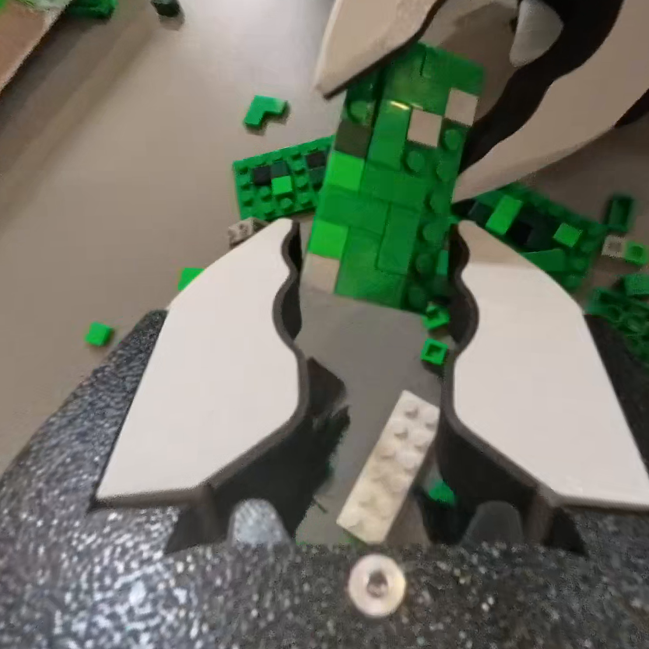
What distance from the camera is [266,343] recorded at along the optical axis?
88mm

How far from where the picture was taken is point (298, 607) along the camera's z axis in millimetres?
53

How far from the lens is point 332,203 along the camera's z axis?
0.104 m

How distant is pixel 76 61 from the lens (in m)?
0.238

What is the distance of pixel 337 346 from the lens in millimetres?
181

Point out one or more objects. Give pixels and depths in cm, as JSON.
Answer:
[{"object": "table", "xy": [12, 293], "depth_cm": 21.3}, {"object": "white plate", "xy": [390, 474], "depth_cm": 16.5}]

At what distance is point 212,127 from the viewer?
21.3 centimetres

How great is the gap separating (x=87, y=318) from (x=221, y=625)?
17.7cm

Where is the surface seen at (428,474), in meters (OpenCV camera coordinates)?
(0.037, 0.049, 0.166)

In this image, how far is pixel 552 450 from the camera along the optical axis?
0.068m

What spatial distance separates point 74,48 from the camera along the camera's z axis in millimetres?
240

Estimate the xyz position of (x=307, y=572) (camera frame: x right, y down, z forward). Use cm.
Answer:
(-0.1, 2.6, 5.5)
